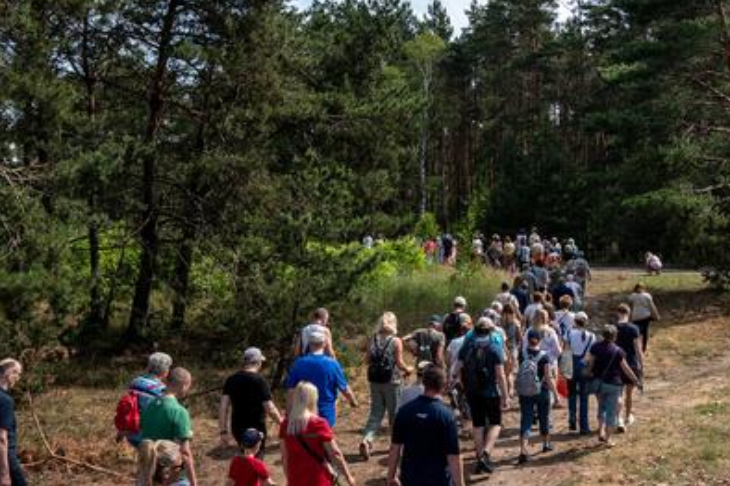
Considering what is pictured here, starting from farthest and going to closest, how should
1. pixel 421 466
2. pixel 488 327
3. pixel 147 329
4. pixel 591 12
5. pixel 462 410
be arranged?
pixel 591 12 > pixel 147 329 > pixel 462 410 > pixel 488 327 > pixel 421 466

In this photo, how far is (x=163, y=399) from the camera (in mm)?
6968

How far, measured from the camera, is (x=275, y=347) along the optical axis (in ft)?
42.8

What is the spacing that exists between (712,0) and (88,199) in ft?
65.0

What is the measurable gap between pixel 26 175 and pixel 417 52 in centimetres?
3940

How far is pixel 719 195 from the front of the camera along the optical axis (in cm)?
2286

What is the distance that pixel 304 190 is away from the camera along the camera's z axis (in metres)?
13.3

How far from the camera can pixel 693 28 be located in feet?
71.7

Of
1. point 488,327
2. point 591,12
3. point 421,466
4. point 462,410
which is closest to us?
point 421,466

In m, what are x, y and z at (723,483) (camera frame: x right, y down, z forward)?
(4.09, 2.74, 8.06)

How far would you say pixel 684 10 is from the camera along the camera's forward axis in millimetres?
22846

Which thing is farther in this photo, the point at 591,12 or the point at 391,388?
the point at 591,12

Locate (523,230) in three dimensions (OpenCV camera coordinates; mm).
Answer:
(9666, -742, 43583)

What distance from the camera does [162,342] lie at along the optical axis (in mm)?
16792

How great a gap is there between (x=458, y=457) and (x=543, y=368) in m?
4.36

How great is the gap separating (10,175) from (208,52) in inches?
226

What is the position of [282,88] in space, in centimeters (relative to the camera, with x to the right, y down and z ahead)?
(-172, -329, 1553)

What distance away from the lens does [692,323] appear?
19.9 meters

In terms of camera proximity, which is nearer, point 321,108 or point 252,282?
point 252,282

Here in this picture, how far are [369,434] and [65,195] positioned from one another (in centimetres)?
582

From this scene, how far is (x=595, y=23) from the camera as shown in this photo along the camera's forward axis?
45.3 m

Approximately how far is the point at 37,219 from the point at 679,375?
12.1m

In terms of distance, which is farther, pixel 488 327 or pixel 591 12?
pixel 591 12
